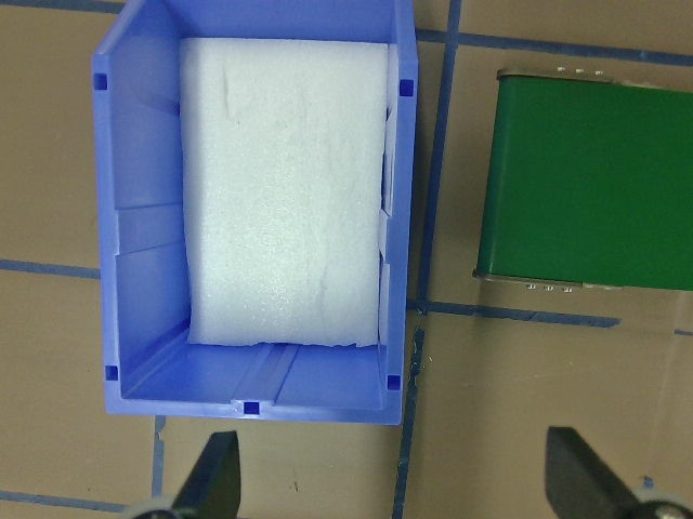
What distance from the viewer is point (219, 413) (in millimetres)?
343

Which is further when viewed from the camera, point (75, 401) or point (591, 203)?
point (75, 401)

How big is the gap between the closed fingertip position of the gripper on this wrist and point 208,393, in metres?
0.232

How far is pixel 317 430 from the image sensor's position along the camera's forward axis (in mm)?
490

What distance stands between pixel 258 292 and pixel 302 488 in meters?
0.211

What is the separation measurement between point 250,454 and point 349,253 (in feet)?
0.751

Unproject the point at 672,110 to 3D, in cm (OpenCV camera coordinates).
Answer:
(24.3, -11.3, 37.6)

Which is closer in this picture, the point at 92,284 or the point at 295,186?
the point at 295,186

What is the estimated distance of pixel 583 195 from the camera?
384 millimetres

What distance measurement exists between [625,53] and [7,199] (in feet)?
1.882

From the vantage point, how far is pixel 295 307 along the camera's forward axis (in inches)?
17.24

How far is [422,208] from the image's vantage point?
0.458 metres

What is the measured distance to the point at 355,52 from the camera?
41.1cm

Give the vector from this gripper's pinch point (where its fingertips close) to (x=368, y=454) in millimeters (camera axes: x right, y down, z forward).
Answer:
(6, 132, 332)

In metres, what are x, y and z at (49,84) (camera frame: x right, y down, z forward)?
(-0.270, -0.159, 0.451)

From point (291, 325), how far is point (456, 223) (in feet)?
0.576

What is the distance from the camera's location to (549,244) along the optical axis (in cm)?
38.8

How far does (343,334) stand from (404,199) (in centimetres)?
16.1

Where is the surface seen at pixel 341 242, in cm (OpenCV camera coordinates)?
(-0.7, -1.6, 43.1)

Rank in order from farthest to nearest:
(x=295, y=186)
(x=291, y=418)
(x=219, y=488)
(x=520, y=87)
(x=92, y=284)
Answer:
(x=92, y=284), (x=295, y=186), (x=520, y=87), (x=291, y=418), (x=219, y=488)

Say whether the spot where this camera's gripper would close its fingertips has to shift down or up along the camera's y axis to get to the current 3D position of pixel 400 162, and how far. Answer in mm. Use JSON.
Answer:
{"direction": "up", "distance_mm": 121}

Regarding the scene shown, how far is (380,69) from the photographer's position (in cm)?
41.2

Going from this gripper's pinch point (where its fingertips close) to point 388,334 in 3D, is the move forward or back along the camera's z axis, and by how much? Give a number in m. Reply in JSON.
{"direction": "forward", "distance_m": 0.178}

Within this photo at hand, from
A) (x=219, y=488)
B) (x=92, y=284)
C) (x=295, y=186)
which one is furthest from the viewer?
(x=92, y=284)

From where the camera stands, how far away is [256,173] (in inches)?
16.71

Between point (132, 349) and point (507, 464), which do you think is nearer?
point (132, 349)

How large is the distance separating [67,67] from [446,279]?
15.46 inches
